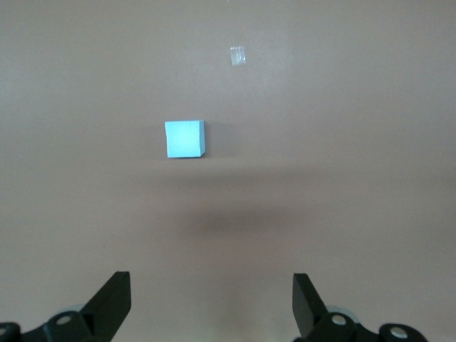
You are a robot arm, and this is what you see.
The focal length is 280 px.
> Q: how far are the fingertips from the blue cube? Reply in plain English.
35 centimeters, roughly.
